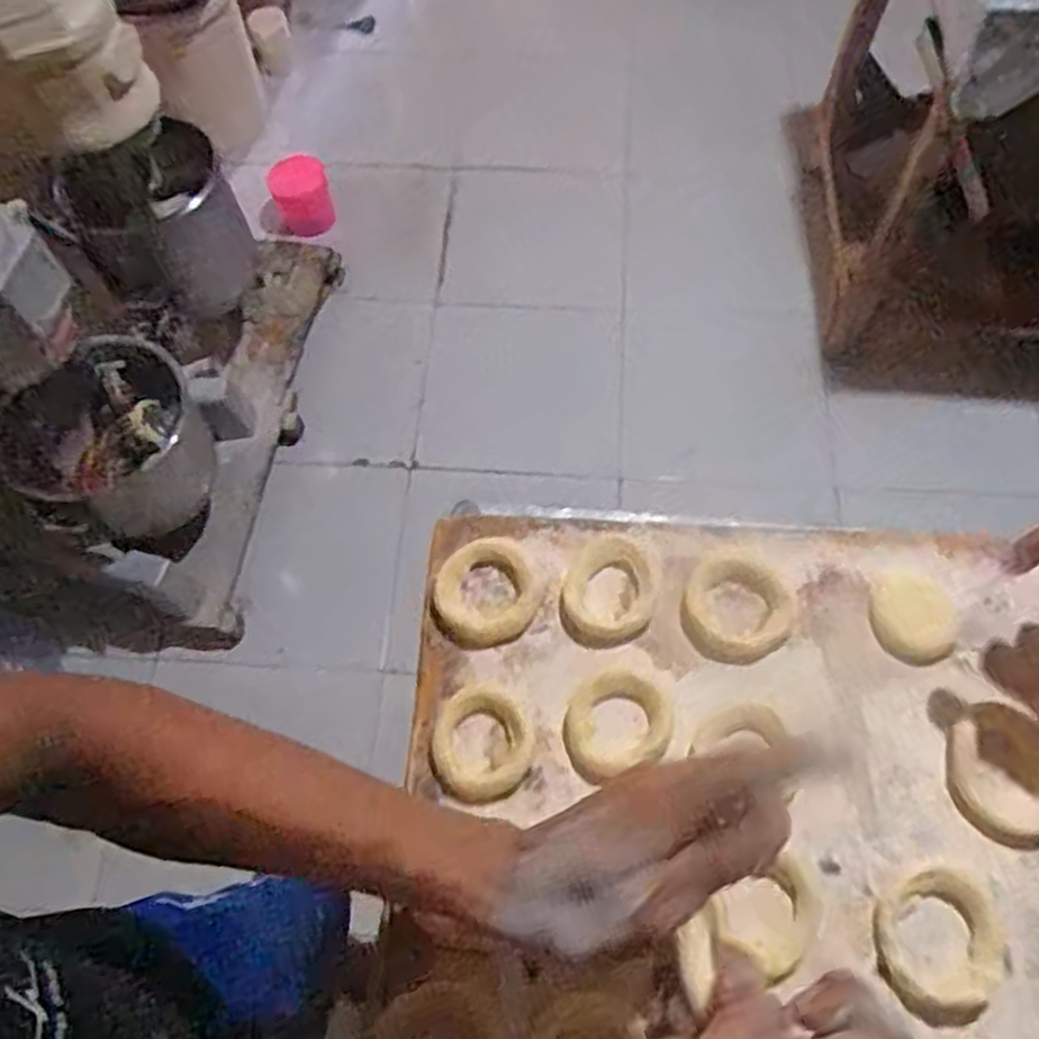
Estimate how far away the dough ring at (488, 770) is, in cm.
45.1
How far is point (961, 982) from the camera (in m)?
0.40
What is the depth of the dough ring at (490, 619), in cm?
48.8
